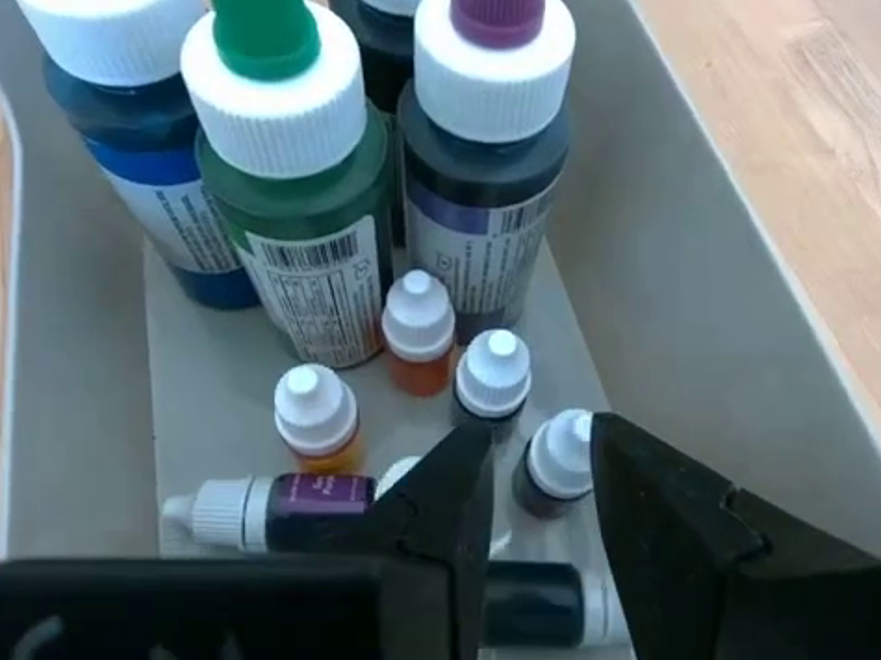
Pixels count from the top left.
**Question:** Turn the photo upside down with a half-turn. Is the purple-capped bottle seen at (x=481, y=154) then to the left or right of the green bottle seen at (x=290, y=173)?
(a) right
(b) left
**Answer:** (b)

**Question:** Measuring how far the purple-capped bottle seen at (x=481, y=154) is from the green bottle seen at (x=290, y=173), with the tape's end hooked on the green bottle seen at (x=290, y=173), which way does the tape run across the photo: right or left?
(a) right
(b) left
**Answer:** (a)

